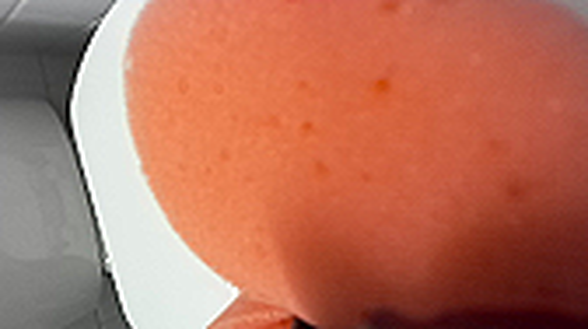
[request] In terms of distance to the camera, which is greater: point (x=89, y=267) or point (x=26, y=229)? Tell me briefly.
[reply] Point (x=89, y=267) is farther.
[request] Would you say point (x=19, y=204) sits under 70 cm away from the camera?
[reply] yes
[request] need distance point (x=68, y=194) to point (x=26, y=159)
Tell me briefly.
[reply] ~6 cm
[request] Estimate depth: point (x=26, y=159). Tell me briefly.
[reply] The depth is 38 cm.
[request] What's the range from the camera to point (x=40, y=215)? Tell me briefly.
[reply] Close to 39 cm.
[request] How far is point (x=68, y=194) from where the picture was taken? Tell me briefly.
[reply] Roughly 41 cm from the viewpoint.
[request] How far would I have to move to get from point (x=40, y=215) to point (x=26, y=229) in a straight line? Tell me briefly.
[reply] Somewhere around 2 cm.
